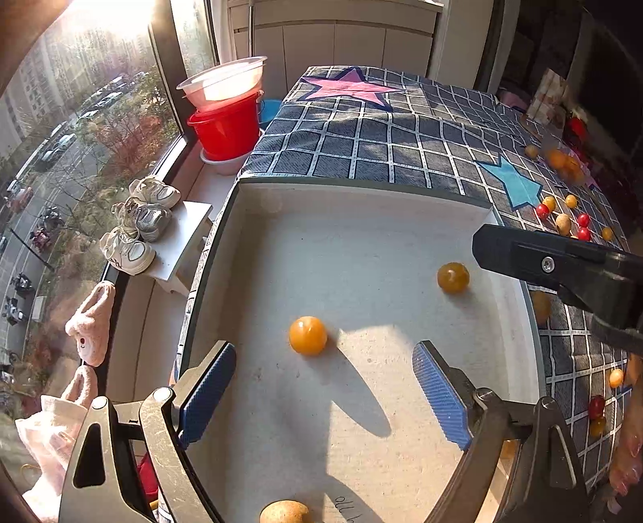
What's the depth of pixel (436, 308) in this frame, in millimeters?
155 millimetres
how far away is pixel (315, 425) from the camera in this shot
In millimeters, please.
119 millimetres
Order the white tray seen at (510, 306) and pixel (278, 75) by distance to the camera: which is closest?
the white tray seen at (510, 306)
